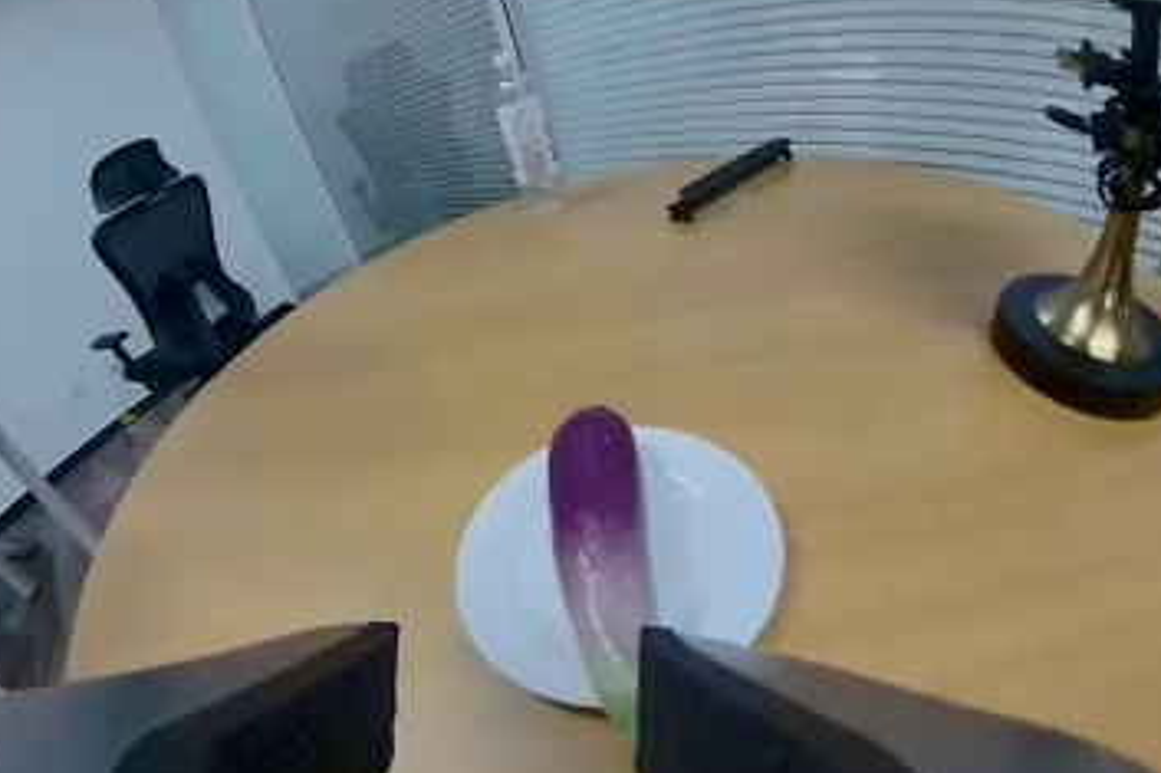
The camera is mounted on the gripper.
**What is the distance between the white plate at [712, 524] and the eggplant at [596, 472], measured point to point?**
Roughly 6.3cm.

**To grasp the eggplant at [596, 472], what opening width is needed?**
Roughly 3.6cm.

**Guess how far the eggplant at [596, 472] is from the lens.**
Roughly 22.1cm.

